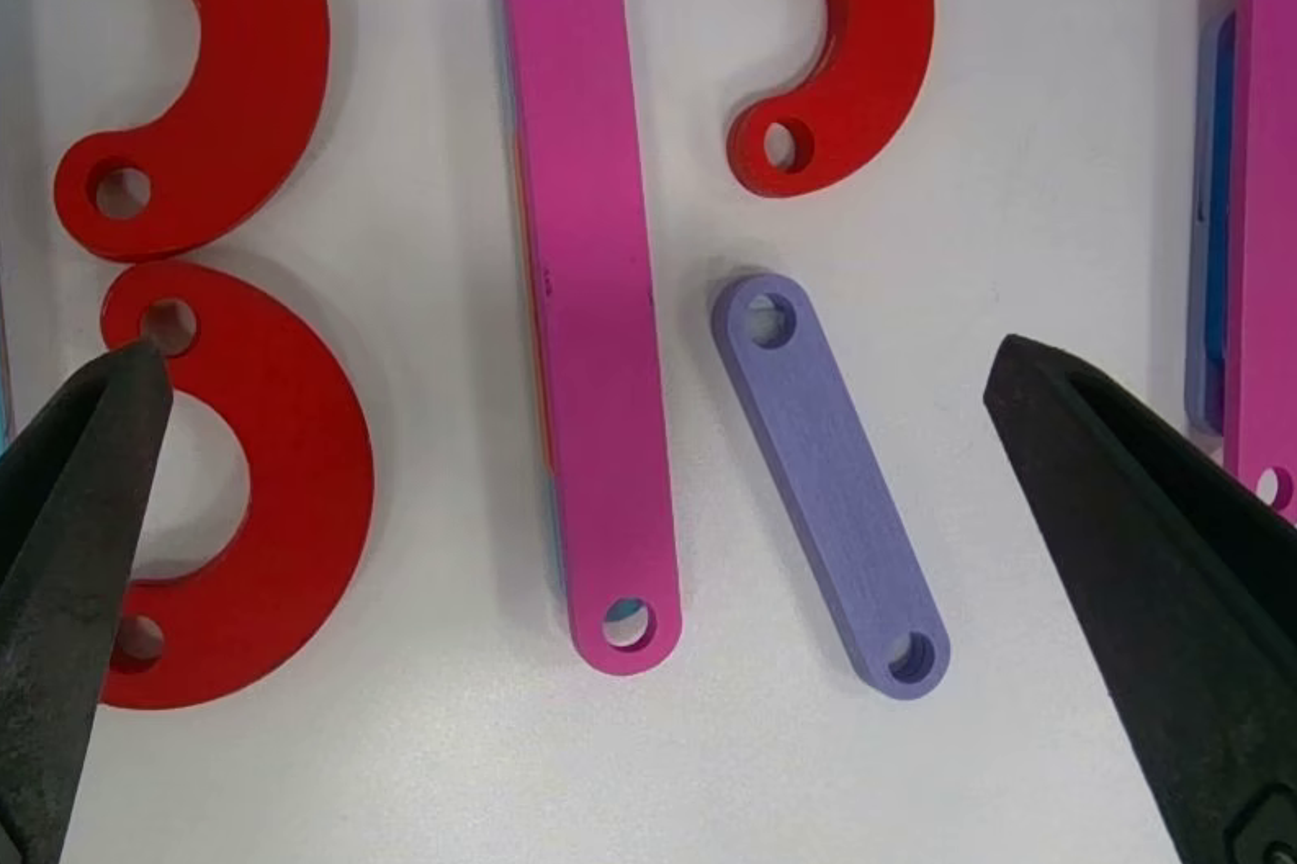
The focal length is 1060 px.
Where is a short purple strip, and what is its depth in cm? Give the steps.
Location: (828, 483)
Opposite edges: (743, 277), (920, 696)
Size in the image = sqrt((920 - 743)^2 + (696 - 277)^2) = 455 px
Actual size ≈ 8.8 cm
Depth = focal length * actual size / size in the image = 1060 * 8.8 / 455 = 20.5 cm
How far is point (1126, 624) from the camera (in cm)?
9.5
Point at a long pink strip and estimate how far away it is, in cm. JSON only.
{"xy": [589, 279], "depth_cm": 18.2}
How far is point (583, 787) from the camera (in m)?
0.195
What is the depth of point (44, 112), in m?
0.167
